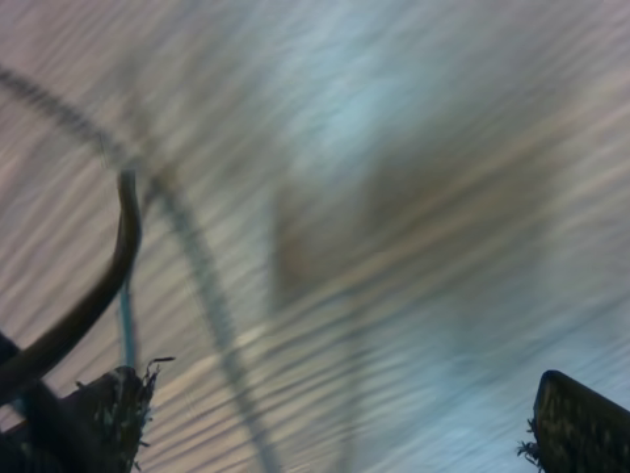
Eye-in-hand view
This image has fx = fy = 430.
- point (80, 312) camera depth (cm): 21.0
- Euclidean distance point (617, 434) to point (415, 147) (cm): 11.8
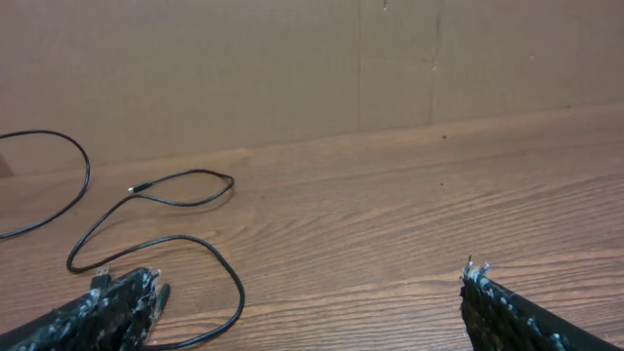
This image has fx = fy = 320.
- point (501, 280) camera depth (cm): 29.9
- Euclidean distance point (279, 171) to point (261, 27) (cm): 24.3
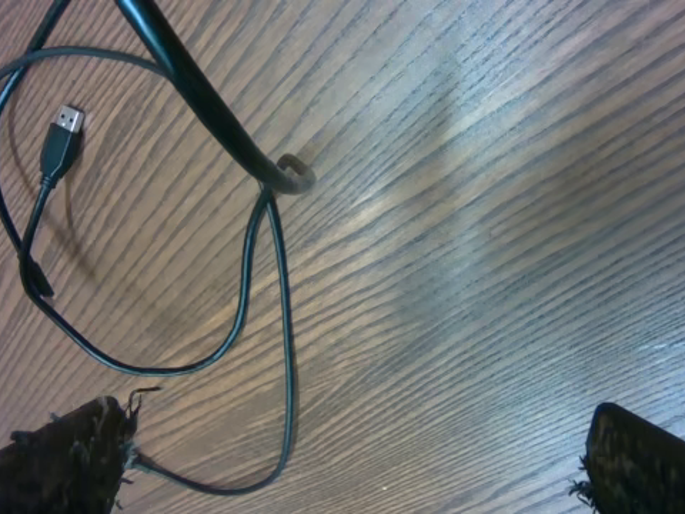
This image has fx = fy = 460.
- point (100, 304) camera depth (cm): 31.3
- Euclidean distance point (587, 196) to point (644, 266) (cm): 3.9
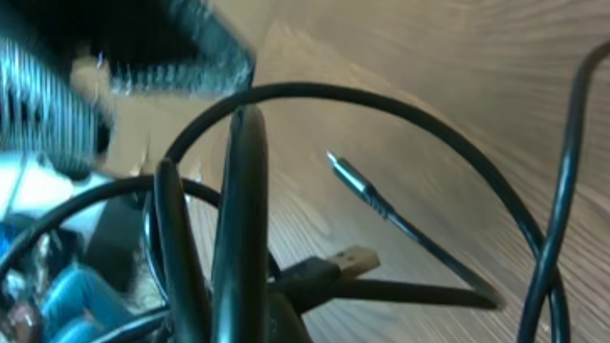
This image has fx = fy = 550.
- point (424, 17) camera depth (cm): 55.5
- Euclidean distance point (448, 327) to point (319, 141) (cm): 30.2
